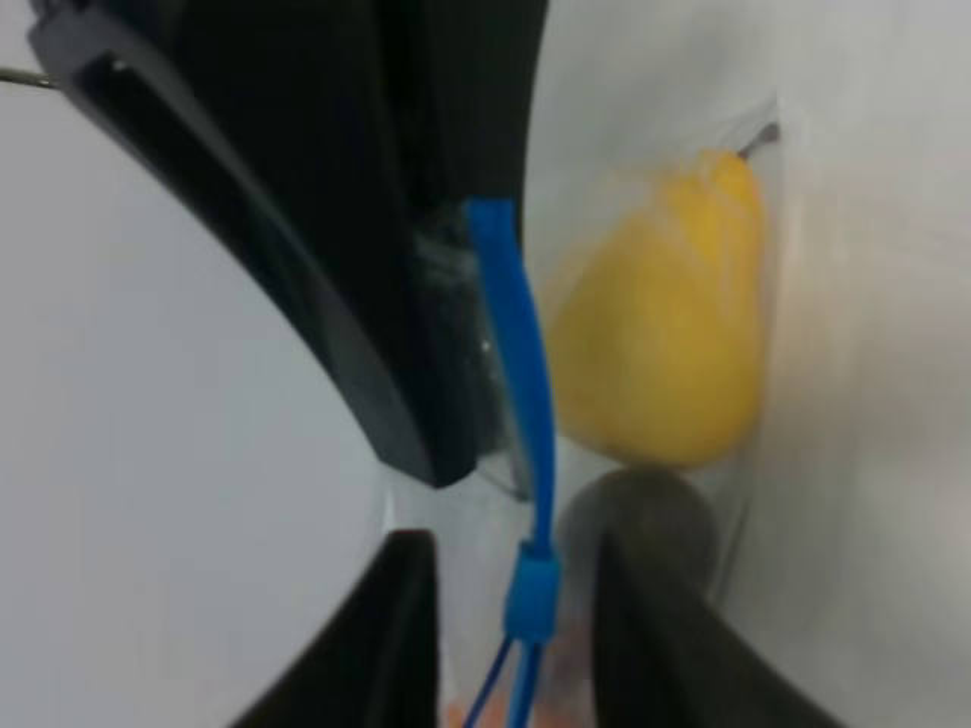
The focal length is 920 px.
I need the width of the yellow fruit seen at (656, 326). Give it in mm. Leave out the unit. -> 49
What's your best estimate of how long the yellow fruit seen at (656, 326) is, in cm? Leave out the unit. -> 6.9
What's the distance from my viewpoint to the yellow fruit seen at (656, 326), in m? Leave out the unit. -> 0.209
